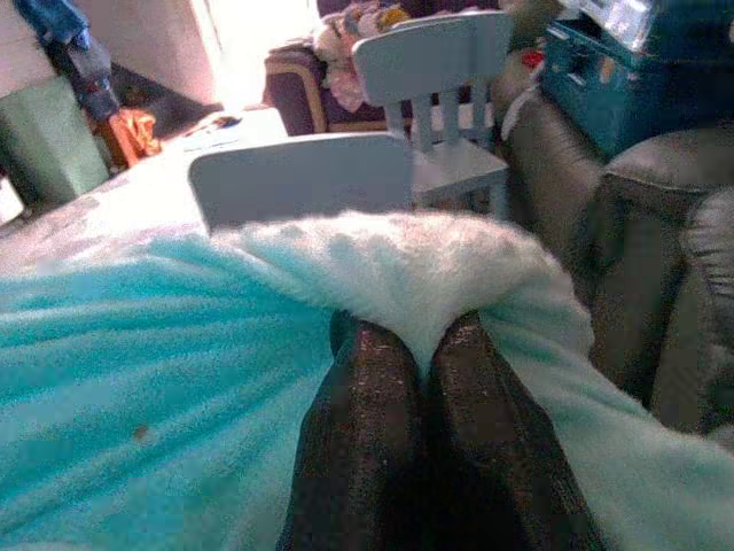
pixel (278, 433) distance from lens (inches):
4
pixel (374, 362) vs pixel (177, 400) farther:
pixel (177, 400)
pixel (288, 235) depth value (inches):
4
pixel (412, 285) distance from lens (inches):
3
pixel (323, 347) z distance from camera (inches):
4
